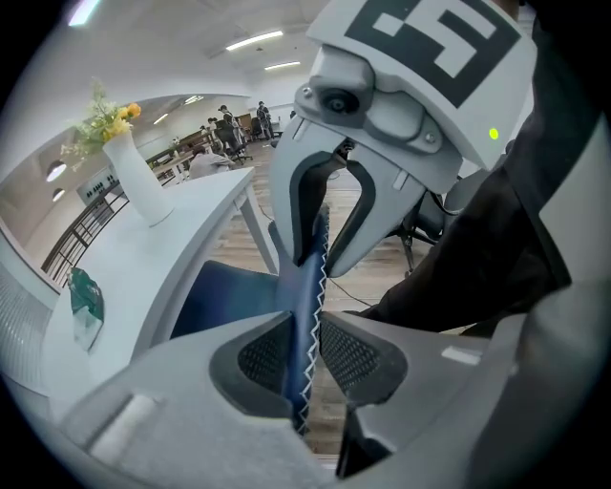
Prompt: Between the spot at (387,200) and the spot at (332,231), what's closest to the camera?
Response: spot at (387,200)

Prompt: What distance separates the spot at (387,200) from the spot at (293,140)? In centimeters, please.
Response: 8.5

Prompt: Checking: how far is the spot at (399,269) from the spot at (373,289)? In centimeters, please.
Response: 27.6

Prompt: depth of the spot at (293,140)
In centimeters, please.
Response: 9.9

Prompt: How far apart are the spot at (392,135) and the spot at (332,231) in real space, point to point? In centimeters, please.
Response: 123.7

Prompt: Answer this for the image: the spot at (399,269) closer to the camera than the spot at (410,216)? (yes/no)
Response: No.

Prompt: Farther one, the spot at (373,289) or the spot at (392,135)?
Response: spot at (373,289)

